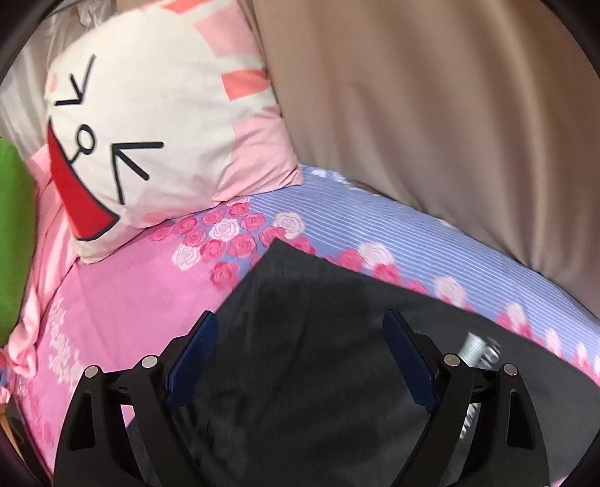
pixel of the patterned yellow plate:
can't see any patterned yellow plate
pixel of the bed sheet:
x=131, y=299
